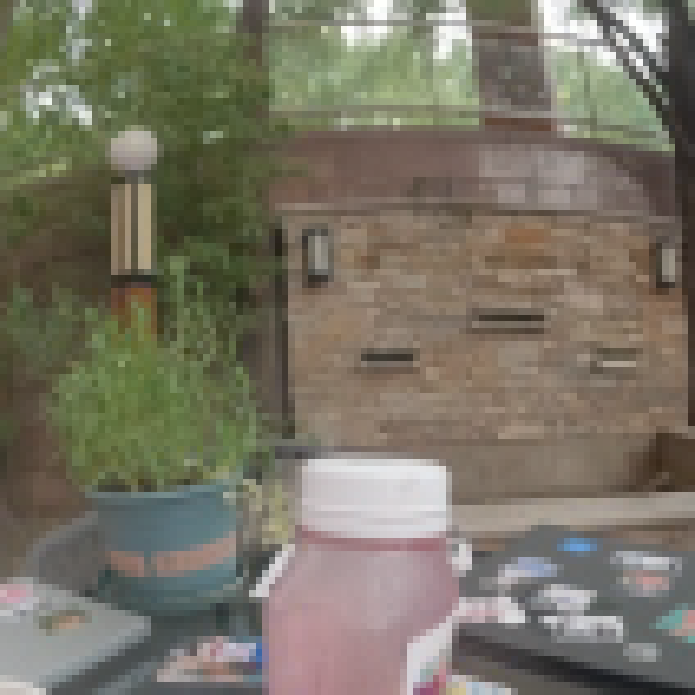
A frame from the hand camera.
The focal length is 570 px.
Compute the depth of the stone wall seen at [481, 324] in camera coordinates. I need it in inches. 129.1 in.
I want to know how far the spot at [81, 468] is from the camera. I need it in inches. 18.1 in.
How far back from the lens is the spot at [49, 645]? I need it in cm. 34.6 cm.
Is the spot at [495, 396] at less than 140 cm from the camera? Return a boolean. False
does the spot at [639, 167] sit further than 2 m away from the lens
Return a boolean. True
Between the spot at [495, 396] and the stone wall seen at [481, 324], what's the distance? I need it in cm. 42.8 cm.
